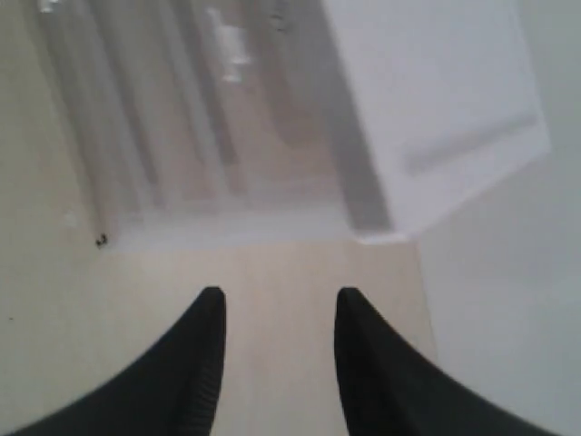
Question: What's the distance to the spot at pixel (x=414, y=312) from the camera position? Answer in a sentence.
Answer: The distance from the camera to the spot at pixel (x=414, y=312) is 637mm.

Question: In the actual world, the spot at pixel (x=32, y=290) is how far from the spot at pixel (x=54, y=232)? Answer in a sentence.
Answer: distance from the spot at pixel (x=32, y=290) to the spot at pixel (x=54, y=232) is roughly 38mm

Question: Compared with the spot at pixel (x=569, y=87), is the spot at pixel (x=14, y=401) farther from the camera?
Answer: no

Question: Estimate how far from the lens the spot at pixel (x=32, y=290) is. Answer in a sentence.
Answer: From the lens, the spot at pixel (x=32, y=290) is about 281mm away.

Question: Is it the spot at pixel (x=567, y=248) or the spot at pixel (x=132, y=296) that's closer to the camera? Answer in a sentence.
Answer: Between the spot at pixel (x=567, y=248) and the spot at pixel (x=132, y=296), the lens is nearest to the spot at pixel (x=132, y=296).

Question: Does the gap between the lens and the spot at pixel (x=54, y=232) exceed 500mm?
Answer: no

